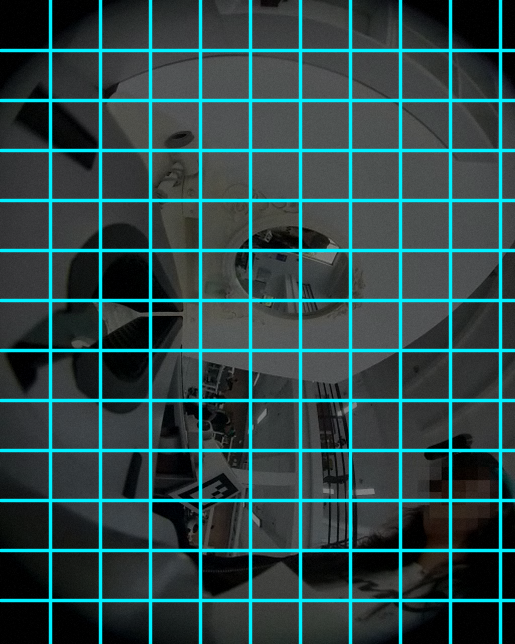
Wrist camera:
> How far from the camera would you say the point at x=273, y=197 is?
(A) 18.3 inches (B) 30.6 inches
A
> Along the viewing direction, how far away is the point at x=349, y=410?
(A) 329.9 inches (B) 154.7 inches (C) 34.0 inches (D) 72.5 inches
B
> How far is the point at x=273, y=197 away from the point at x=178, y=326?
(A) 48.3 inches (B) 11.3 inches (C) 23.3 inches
C
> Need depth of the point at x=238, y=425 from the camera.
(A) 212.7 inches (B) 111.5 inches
A
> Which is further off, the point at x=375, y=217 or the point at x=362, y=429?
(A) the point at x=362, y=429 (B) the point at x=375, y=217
A
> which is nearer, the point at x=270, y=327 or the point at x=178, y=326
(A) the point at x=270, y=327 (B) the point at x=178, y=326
B
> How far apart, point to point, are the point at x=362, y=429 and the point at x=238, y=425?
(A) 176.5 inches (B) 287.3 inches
A
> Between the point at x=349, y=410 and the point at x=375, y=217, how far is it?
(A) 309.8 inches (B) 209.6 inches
B
